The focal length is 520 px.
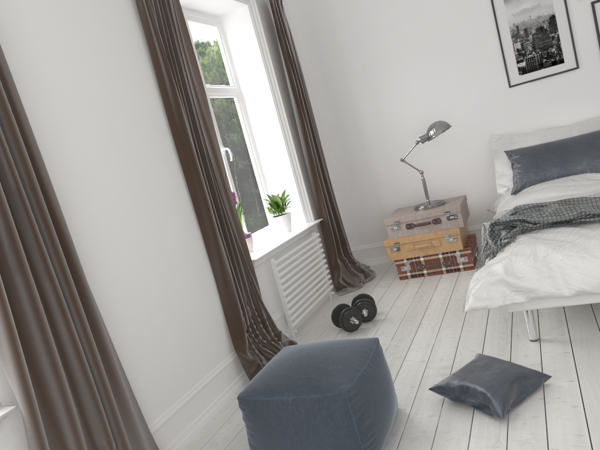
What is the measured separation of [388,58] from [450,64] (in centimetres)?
58

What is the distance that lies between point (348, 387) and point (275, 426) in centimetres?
34

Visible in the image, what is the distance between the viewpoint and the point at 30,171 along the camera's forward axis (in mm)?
1982

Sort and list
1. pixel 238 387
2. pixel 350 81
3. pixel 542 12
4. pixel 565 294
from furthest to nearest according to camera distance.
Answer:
1. pixel 350 81
2. pixel 542 12
3. pixel 238 387
4. pixel 565 294

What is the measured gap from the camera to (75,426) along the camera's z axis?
6.37 feet

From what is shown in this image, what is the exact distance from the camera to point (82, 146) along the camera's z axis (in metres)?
2.45

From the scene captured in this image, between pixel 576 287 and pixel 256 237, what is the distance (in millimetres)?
2575

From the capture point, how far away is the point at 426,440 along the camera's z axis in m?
2.16

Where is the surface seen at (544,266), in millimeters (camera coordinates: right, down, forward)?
(1202, 206, 2560)

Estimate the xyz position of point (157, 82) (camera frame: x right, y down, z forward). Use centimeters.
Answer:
(-84, -84, 304)

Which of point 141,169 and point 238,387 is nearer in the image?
point 141,169

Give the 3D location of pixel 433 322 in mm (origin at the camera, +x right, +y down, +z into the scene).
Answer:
(871, 638, 3397)

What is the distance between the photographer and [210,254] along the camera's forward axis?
3.16 m

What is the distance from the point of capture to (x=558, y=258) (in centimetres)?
255

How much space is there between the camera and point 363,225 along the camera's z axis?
17.4ft

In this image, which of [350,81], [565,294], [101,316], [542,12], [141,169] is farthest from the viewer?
[350,81]

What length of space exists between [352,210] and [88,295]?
138 inches

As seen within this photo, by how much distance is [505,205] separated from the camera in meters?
3.93

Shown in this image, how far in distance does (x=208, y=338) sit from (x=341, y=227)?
2.16 meters

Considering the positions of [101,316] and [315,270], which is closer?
[101,316]

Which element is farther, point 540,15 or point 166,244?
point 540,15

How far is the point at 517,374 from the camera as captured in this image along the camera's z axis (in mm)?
2275

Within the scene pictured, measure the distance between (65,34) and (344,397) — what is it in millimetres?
2091
